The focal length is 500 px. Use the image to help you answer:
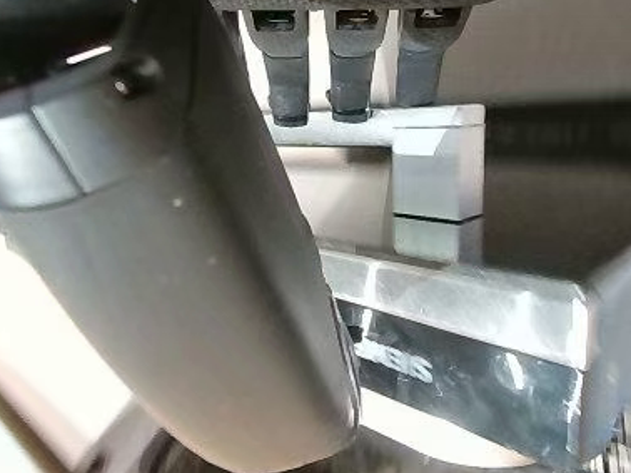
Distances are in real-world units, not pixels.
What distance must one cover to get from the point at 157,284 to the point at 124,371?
0.02 metres

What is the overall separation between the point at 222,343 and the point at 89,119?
0.04 meters

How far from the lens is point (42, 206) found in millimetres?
59

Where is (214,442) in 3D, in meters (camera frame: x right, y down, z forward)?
(-0.018, 0.037, 0.092)

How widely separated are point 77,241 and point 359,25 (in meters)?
0.10

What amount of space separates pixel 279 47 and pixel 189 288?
10.3cm

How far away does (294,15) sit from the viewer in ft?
0.44

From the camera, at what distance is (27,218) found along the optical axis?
2.39 inches

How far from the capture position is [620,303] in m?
0.14

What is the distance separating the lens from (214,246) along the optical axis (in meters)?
0.07

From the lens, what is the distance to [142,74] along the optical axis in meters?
0.06

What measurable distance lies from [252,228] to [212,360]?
0.02 metres

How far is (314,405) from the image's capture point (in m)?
0.09

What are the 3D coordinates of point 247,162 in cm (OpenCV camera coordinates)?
(-1.0, -1.0, 7.1)

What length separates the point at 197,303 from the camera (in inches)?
2.88

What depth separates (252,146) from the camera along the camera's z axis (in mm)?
72

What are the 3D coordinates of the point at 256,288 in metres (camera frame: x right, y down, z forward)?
(-0.009, 0.008, 0.076)
